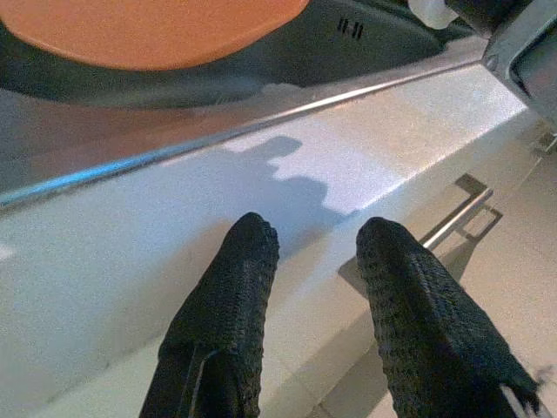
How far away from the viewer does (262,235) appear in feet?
0.294

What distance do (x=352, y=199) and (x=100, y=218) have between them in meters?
0.098

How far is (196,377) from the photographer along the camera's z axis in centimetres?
5.6

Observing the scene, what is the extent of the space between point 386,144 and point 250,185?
0.092 metres

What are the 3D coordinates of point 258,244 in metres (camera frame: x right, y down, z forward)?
(-0.006, 0.008, 0.085)

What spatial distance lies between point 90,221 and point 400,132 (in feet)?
0.546

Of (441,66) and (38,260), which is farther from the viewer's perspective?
(441,66)

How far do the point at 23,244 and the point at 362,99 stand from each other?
7.32 inches

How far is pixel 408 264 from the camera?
0.243ft

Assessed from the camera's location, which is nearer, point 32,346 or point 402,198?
point 32,346

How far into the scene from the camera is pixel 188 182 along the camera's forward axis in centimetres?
12.6

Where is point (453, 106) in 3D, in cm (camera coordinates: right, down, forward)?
(12.0, -7.3, 24.5)

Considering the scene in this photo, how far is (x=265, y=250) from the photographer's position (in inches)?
3.37

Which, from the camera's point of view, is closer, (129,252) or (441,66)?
(129,252)

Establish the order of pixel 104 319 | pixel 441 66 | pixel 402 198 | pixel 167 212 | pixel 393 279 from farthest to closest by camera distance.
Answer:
pixel 441 66
pixel 402 198
pixel 167 212
pixel 104 319
pixel 393 279

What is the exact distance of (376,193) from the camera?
16.1 cm

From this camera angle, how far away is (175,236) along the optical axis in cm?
11.1

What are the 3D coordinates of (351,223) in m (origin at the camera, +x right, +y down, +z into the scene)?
(0.029, 0.005, 0.152)

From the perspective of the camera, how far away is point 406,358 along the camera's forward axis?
66mm

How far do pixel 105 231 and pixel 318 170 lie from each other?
0.301 ft

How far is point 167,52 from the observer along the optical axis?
0.157m

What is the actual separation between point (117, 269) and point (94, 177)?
1.36 inches

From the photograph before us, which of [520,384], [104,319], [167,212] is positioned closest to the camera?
[520,384]
